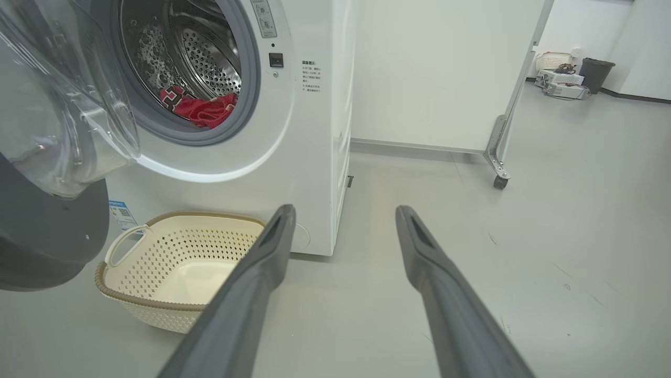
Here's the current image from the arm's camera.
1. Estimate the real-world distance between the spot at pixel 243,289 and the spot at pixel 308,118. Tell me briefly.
Approximately 15.9 inches.
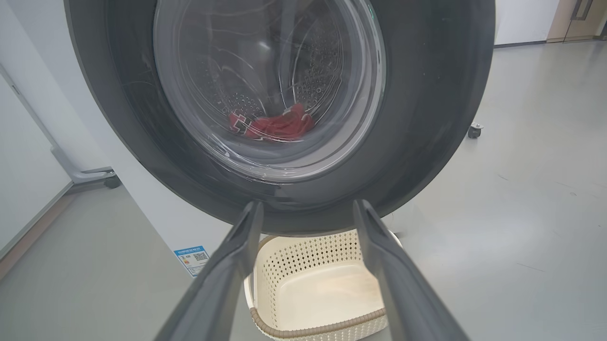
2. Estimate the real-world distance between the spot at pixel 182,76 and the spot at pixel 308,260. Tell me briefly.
Approximately 17.7 inches.
